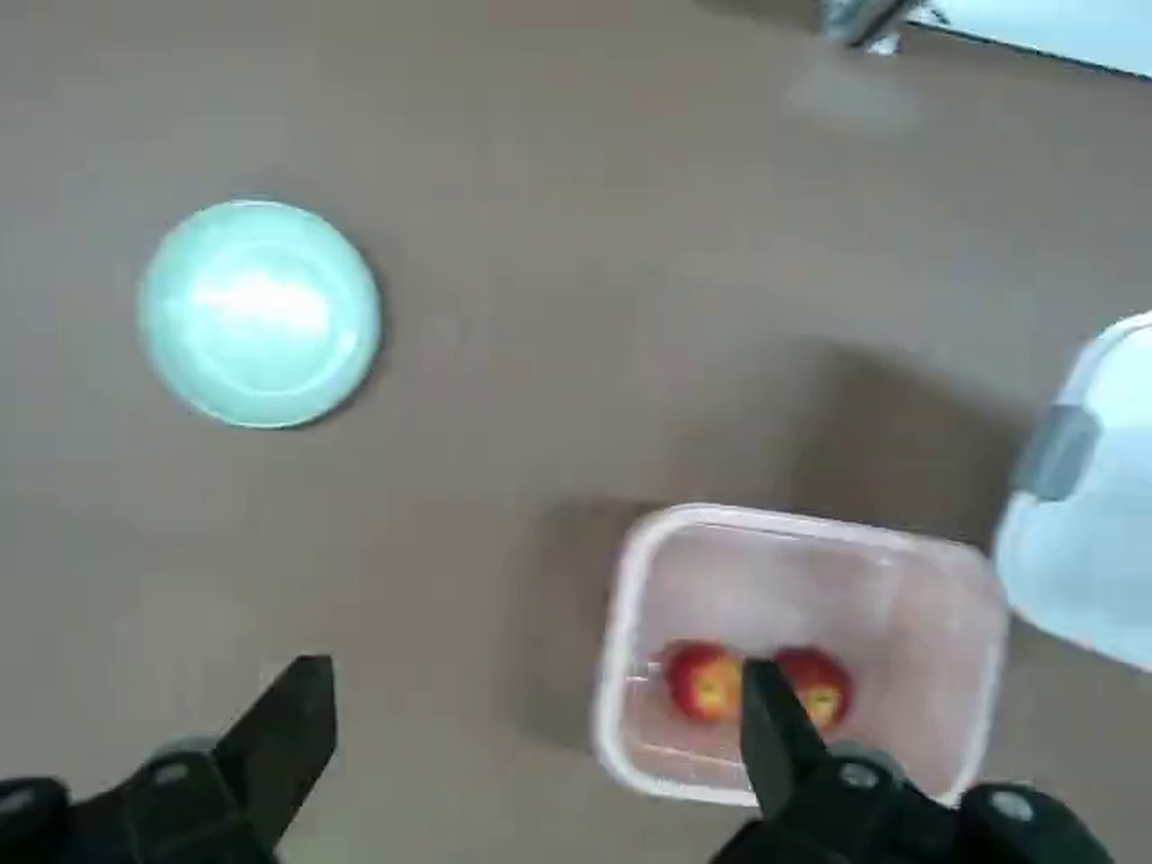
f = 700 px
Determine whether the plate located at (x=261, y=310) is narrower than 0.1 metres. no
